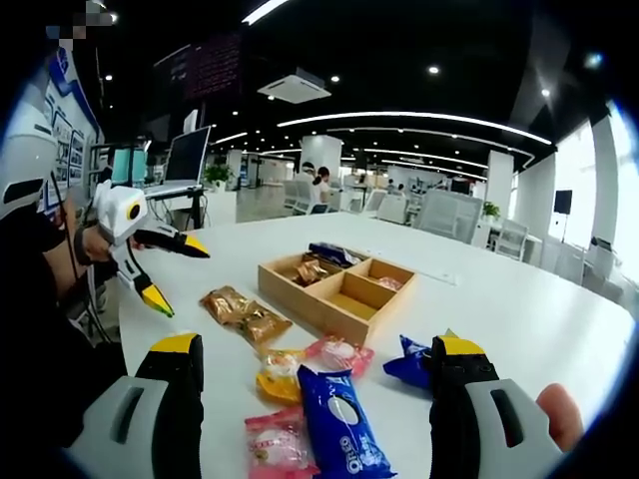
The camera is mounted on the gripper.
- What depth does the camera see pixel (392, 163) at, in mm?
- The distance from the camera to pixel (392, 163) is 5143 mm.
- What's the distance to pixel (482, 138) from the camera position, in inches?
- The distance from the camera to pixel (482, 138) is 125.6 in.
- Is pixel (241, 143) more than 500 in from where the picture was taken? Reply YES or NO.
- NO.
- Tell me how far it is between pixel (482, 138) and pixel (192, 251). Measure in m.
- A string stretched from pixel (482, 138) to pixel (192, 251) would measure 5.420 m.
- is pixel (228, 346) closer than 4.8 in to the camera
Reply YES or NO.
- NO.
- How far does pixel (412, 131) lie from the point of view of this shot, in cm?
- From the viewpoint of this photo, pixel (412, 131) is 409.4 cm away.
